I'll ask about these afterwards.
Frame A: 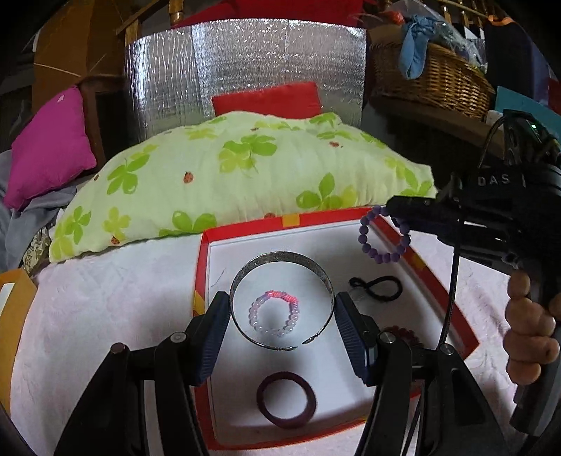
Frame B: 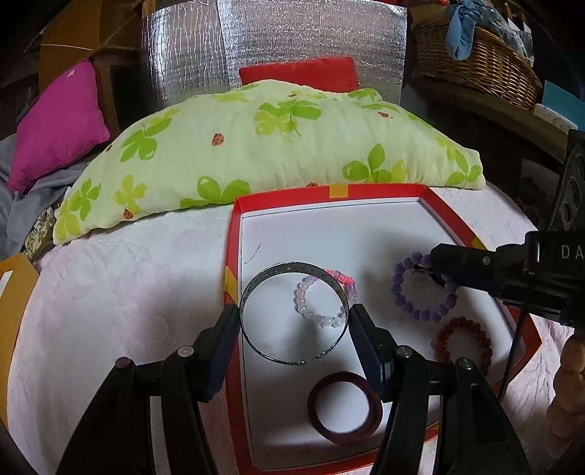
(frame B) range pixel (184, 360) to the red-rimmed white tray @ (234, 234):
16.4 cm
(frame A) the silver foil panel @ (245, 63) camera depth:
62.3 cm
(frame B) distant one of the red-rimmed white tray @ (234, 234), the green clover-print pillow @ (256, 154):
the green clover-print pillow
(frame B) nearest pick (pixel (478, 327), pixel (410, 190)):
pixel (478, 327)
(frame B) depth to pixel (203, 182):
26.9 cm
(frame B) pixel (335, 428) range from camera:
10.8 cm
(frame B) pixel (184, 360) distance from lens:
6.9 cm
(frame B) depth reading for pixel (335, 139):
28.1 cm
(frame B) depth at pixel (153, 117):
29.9 cm
